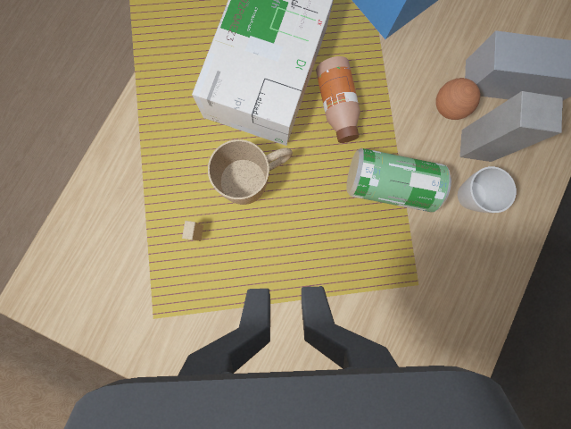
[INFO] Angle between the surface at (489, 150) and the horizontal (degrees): 90
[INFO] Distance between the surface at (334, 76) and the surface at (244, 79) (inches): 4.9
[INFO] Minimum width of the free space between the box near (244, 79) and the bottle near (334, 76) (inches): 0.2
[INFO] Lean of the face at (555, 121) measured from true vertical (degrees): 90
